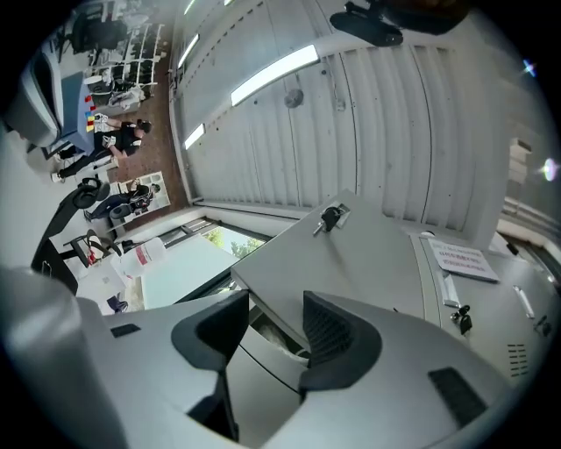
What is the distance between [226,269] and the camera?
1267mm

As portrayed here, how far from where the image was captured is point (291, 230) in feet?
0.454

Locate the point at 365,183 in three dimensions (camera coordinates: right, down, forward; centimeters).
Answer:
(91.3, -44.8, 119.7)

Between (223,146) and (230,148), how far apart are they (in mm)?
251

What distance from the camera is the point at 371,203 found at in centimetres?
124.1

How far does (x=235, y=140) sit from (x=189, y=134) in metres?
2.204

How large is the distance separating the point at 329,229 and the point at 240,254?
70.52 inches

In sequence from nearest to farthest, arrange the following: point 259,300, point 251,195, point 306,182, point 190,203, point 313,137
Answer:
point 259,300 < point 313,137 < point 306,182 < point 251,195 < point 190,203

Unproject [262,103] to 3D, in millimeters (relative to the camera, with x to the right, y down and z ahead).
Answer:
(-218, -1715, 1452)

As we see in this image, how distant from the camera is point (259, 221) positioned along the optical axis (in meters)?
2.011

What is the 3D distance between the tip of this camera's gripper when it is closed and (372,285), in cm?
11.0

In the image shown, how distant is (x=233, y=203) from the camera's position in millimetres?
2606

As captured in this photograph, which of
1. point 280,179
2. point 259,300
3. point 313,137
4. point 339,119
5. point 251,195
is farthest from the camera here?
point 251,195

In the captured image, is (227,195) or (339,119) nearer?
(339,119)

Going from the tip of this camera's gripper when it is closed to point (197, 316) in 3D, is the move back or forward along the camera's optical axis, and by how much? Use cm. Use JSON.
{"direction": "back", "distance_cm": 5.5}

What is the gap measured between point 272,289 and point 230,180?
2870mm

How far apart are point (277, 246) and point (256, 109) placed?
2.259 m

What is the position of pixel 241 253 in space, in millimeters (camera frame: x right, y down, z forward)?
(-518, 384, 1816)

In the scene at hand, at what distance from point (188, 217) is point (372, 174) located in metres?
3.911

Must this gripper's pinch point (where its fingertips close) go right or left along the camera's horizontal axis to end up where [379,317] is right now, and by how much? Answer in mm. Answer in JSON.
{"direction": "right", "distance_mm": 57}

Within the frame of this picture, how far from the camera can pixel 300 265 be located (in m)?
0.118

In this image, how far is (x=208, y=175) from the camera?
3.099 meters

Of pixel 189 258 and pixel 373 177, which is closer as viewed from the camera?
pixel 373 177

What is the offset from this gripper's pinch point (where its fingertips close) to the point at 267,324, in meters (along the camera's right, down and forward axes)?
(-0.012, 0.131, 0.108)

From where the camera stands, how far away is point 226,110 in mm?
1847

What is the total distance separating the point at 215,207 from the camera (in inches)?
120.93

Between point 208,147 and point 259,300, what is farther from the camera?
point 208,147
